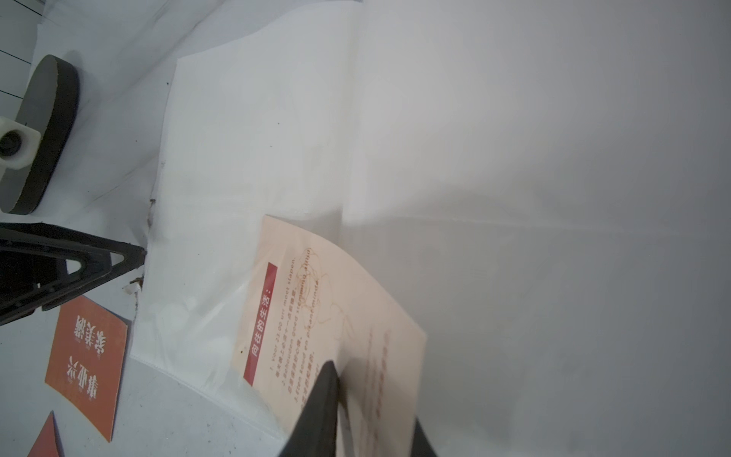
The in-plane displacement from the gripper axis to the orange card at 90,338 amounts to 27 cm to the left and 12 cm down.
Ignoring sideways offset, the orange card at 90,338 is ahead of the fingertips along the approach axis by 12 cm.
